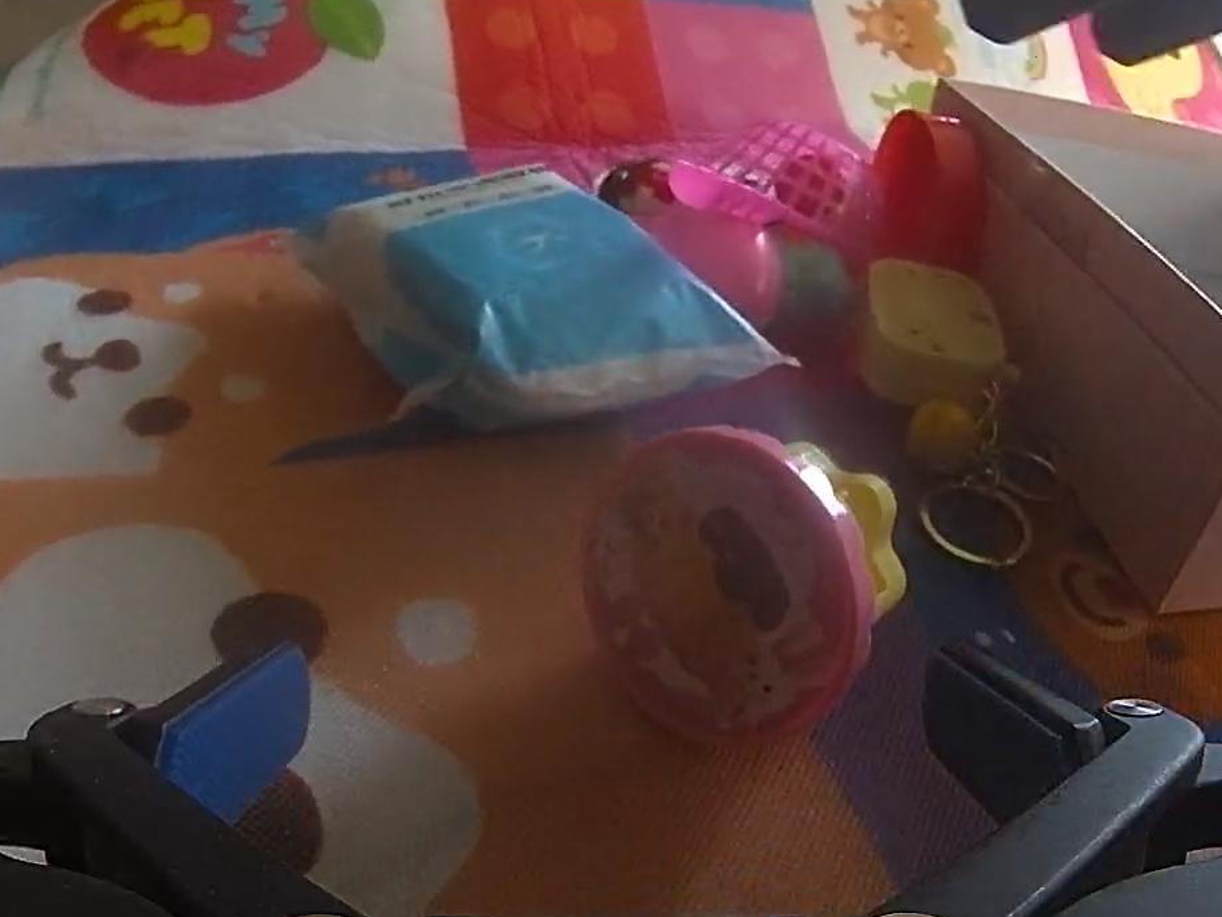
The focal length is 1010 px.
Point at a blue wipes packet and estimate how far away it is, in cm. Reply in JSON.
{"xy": [543, 300], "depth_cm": 21.6}
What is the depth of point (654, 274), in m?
0.229
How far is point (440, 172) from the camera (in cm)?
37.7
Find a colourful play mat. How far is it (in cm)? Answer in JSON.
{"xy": [97, 459], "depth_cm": 21.4}
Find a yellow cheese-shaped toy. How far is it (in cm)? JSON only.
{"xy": [922, 327], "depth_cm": 25.8}
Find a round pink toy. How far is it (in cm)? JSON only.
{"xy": [726, 595], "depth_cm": 16.0}
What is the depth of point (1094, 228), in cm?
23.9
